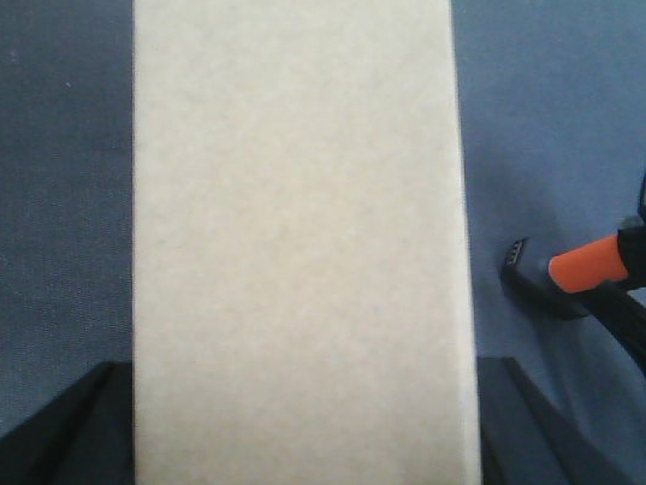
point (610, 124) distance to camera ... 56.2 centimeters
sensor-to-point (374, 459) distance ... 8.0 centimeters
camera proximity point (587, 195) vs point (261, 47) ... point (261, 47)
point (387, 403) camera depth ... 8.0 centimeters
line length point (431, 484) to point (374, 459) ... 0.8 centimeters
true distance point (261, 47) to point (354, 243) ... 3.2 centimeters
